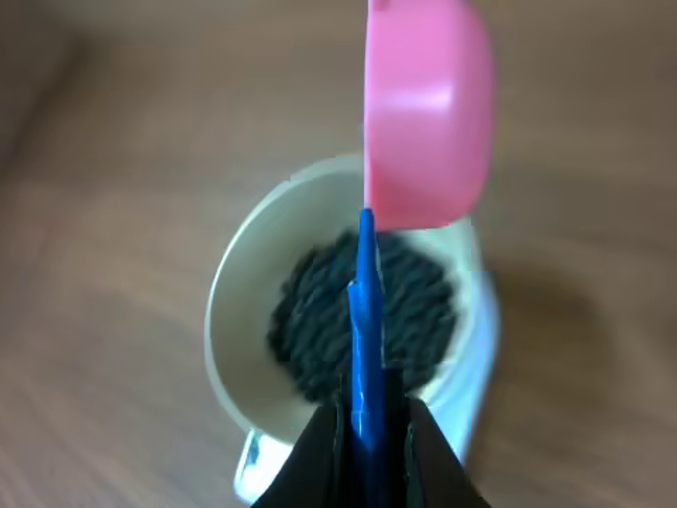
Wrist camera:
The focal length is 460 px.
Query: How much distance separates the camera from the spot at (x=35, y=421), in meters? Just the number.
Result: 0.502
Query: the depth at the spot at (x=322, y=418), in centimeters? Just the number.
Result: 8.1
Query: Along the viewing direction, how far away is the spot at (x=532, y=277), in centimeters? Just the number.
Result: 30.2
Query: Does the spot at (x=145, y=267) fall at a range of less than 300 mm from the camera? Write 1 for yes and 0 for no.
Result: 0
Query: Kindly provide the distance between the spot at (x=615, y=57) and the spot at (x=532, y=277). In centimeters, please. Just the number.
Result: 18.6
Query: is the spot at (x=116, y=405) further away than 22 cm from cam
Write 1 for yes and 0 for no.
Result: 1
